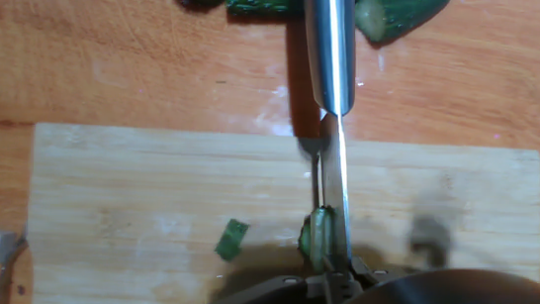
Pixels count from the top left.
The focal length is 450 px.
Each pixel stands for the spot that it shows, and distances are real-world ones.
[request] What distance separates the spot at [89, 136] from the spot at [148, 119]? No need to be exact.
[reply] 41 millimeters
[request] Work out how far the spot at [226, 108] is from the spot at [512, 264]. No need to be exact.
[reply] 213 millimeters
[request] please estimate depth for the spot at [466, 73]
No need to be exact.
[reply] 314 millimeters
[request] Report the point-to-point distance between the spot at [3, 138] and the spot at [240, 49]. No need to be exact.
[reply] 179 millimeters
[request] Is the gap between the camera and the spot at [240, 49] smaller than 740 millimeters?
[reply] yes
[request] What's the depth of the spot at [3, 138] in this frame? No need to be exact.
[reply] 316 millimeters
